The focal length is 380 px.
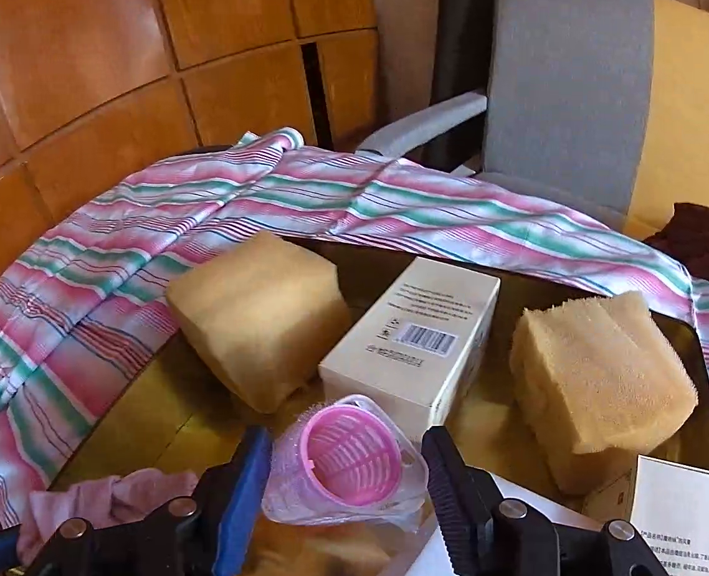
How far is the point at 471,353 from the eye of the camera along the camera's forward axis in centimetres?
16.3

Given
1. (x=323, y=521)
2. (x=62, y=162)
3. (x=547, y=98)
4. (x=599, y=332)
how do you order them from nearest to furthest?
1. (x=323, y=521)
2. (x=599, y=332)
3. (x=62, y=162)
4. (x=547, y=98)

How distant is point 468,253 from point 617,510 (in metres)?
0.22

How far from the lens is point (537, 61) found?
67.0 cm

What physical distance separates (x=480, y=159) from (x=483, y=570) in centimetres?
96.3

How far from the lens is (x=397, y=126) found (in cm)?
63.8

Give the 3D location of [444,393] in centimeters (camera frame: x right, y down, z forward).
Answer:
(3.4, 3.9, 13.7)

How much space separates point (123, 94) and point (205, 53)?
0.22 metres

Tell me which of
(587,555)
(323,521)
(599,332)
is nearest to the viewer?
(587,555)

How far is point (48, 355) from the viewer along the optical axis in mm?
269

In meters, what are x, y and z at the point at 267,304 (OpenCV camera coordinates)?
(-0.040, 0.007, 0.176)

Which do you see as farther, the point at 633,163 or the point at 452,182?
the point at 633,163

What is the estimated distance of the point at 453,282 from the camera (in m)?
0.19

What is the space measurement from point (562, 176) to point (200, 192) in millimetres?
734

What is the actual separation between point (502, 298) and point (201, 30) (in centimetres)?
87.7

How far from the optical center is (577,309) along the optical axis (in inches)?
5.91

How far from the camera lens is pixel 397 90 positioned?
1.23 m

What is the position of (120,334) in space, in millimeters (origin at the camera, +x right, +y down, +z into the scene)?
(-189, 33, 268)

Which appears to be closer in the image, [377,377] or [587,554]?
[587,554]

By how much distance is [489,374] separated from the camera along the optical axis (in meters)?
0.20

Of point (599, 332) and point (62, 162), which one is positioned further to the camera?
point (62, 162)

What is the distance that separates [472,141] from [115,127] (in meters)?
0.84

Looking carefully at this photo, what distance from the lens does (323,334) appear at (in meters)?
0.20
